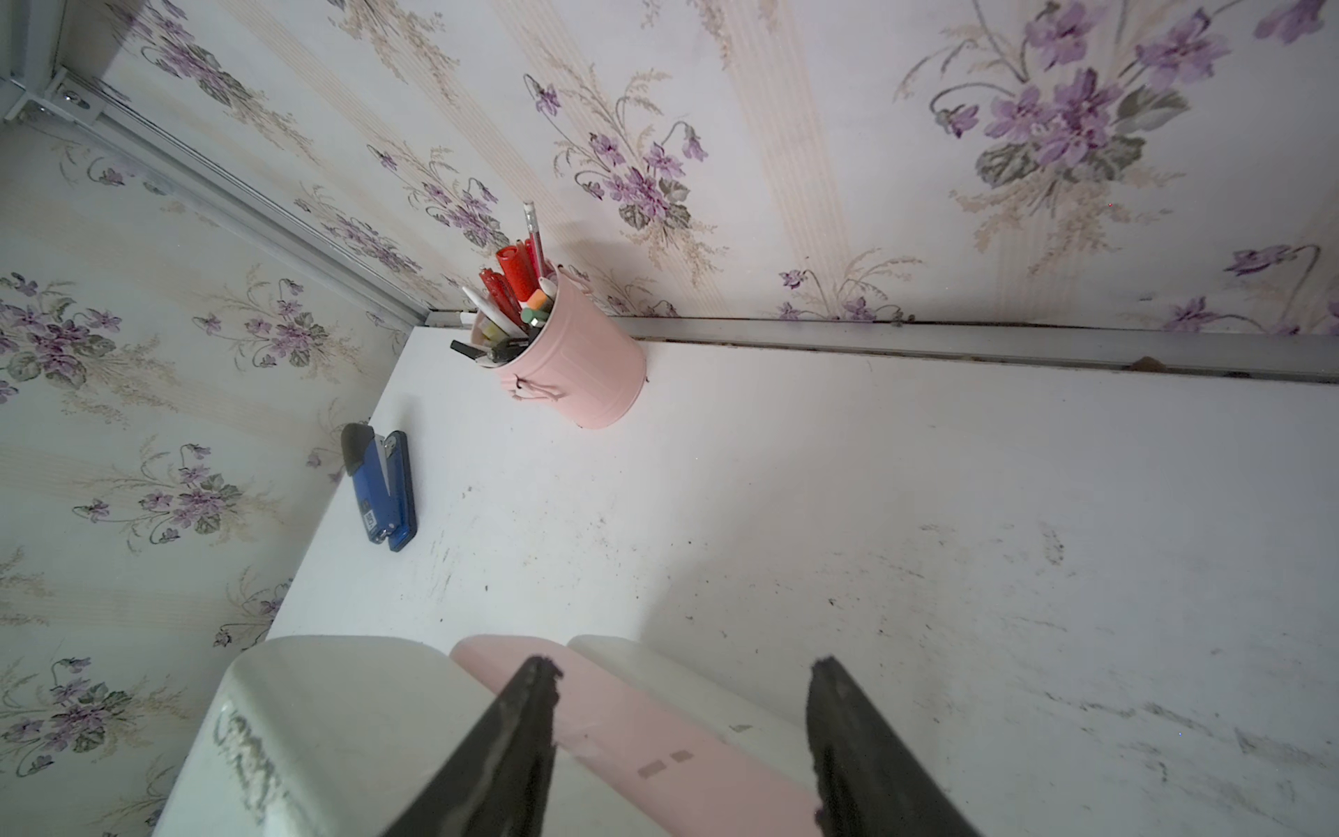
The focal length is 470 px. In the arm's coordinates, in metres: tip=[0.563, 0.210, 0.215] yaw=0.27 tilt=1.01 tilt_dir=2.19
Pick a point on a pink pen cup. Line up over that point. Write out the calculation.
Pink pen cup: pixel (579, 370)
Spot straight below the gripper: (859, 673)
Gap right in the picture ~ -0.165 m
Gap up in the picture ~ 0.194 m
Picture right, in the arm's axes = (cos(yaw), sin(yaw)) = (cos(0.27), sin(0.27)) = (0.964, 0.267)
Picture up, in the arm's axes = (-sin(yaw), cos(yaw)) = (-0.267, 0.964)
Move = gap right * picture right + gap up * picture up = -0.165 * (0.964, 0.267) + 0.194 * (-0.267, 0.964) = (-0.211, 0.143) m
New position = tip + move = (0.563, 0.210) + (-0.211, 0.143) = (0.352, 0.353) m
Length of the move = sqrt((-0.211)**2 + 0.143**2) = 0.255 m
Already lined up (within 0.02 m)? 0.255 >= 0.02, so no
